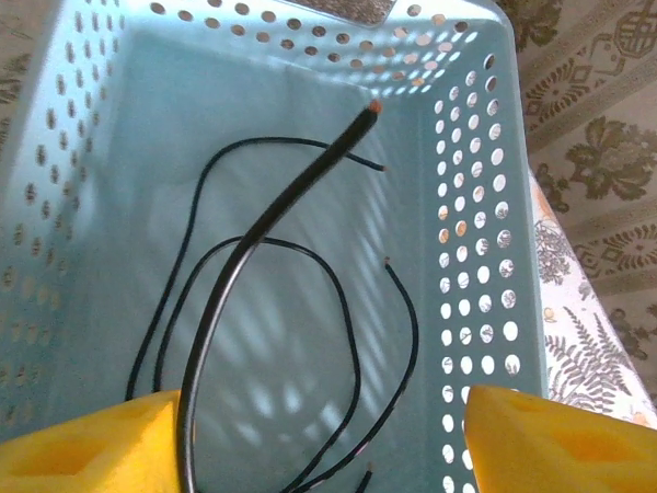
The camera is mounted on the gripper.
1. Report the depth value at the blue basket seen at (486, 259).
21.8 cm
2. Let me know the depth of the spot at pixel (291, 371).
22.5 cm
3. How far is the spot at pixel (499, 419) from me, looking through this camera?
7.8 cm
